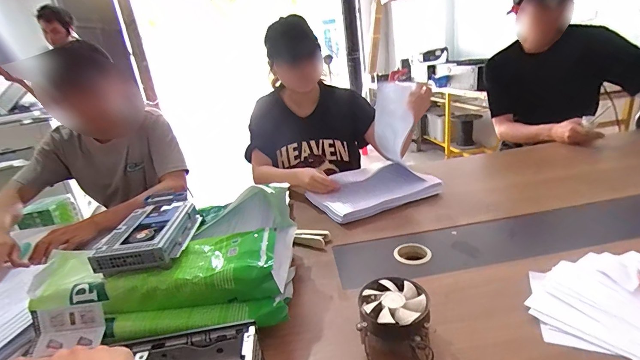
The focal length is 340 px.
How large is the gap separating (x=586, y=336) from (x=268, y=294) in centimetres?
43.0

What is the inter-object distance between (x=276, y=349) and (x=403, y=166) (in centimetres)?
63.4

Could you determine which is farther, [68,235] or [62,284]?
[68,235]

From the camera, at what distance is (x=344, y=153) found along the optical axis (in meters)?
1.214

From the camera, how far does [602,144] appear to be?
3.820ft

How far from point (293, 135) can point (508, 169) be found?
73.5 cm

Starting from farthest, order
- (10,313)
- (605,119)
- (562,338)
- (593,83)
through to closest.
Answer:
1. (605,119)
2. (593,83)
3. (10,313)
4. (562,338)

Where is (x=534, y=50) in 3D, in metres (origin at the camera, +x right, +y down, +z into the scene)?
(0.905, -0.547, 1.420)

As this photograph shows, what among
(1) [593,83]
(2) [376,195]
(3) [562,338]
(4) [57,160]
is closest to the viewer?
(3) [562,338]

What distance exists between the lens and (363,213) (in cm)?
81.9

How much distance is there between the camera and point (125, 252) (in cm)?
51.3

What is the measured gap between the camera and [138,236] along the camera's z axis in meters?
0.556

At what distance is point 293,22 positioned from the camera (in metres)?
1.045

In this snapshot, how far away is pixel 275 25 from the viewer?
3.512 ft

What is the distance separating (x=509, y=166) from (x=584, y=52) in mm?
719

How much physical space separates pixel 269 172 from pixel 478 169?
65.9 centimetres

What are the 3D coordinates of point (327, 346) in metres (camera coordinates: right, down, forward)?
(0.010, 0.237, 0.480)

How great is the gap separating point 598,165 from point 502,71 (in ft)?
2.287

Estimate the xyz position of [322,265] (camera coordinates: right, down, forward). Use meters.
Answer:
(0.005, 0.169, 0.667)

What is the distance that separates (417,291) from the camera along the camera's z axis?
0.470 m

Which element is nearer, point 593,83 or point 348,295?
point 348,295

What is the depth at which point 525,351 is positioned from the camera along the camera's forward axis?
43.3 cm

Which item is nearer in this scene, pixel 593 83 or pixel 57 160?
pixel 57 160
